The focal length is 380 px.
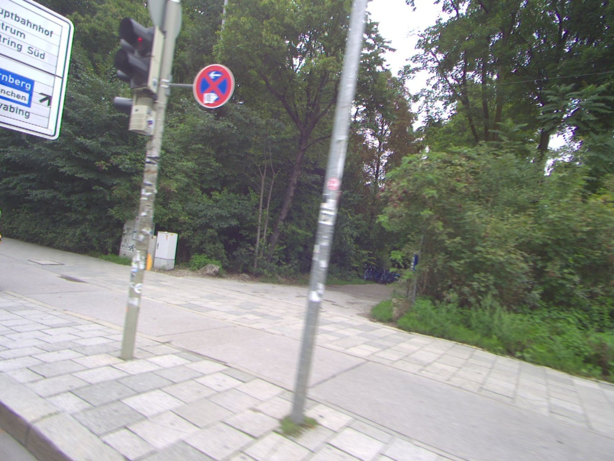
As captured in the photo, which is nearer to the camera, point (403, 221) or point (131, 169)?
point (403, 221)

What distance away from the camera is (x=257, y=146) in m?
14.3

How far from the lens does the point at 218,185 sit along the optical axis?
1424cm

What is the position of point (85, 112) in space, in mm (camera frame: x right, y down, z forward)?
(-7234, -3698, 12561)

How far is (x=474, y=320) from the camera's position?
24.1 feet

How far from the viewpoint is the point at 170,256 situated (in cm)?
1232

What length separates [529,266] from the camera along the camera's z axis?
8.06m

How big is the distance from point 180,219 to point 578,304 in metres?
11.6

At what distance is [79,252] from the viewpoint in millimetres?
13889

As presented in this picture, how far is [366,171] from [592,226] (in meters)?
23.3

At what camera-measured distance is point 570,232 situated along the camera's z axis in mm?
7699

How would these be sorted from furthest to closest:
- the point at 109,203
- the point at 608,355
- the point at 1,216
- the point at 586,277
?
the point at 109,203 → the point at 586,277 → the point at 1,216 → the point at 608,355

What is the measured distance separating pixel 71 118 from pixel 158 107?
12.1 metres

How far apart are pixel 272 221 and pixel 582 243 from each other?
1248 cm

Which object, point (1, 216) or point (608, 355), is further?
point (1, 216)

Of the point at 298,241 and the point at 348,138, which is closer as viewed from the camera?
the point at 348,138

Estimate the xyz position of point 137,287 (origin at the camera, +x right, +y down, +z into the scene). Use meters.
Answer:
(-3.87, 1.25, 8.69)

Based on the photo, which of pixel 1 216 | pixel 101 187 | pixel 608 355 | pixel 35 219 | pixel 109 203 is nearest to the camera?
pixel 608 355

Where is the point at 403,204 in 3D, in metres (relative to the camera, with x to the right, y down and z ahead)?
(2.23, -0.58, 8.79)

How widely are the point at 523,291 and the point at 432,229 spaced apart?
2.24 m

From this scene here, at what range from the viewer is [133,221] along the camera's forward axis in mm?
13378

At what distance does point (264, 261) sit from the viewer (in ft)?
47.6

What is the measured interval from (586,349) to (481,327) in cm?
166
